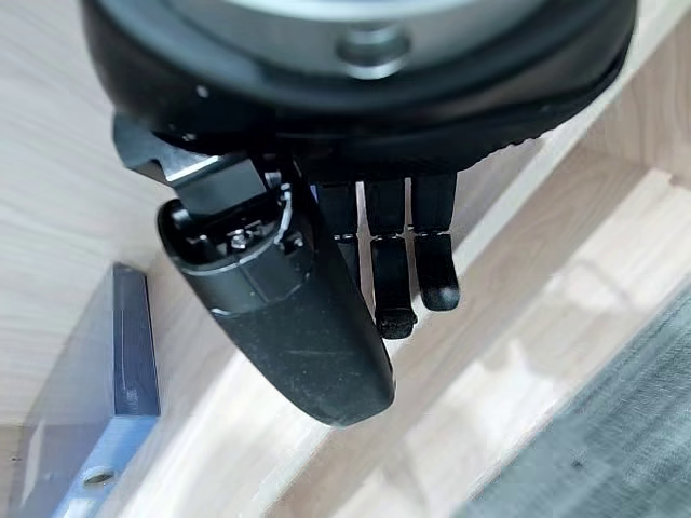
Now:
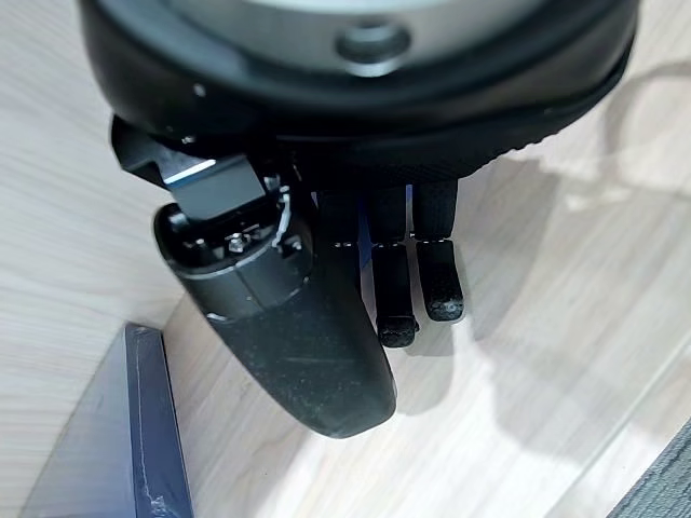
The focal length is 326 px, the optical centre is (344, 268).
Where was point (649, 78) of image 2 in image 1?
hidden
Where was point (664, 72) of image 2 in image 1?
hidden
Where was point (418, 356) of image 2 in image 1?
hidden
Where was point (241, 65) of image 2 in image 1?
on the gripper
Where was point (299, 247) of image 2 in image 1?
on the gripper
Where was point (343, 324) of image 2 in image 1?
on the gripper
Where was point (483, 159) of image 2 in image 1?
on the gripper
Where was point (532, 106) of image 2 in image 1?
on the gripper
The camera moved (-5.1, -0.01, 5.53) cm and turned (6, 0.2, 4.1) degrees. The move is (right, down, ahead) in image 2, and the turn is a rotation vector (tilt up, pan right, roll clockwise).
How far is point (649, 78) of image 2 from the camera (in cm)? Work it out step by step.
Match in image 1: hidden, so can't triangulate
Depth ≈ 10.1 cm
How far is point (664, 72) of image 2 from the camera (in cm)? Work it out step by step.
Match in image 1: hidden, so can't triangulate
Depth ≈ 9.8 cm
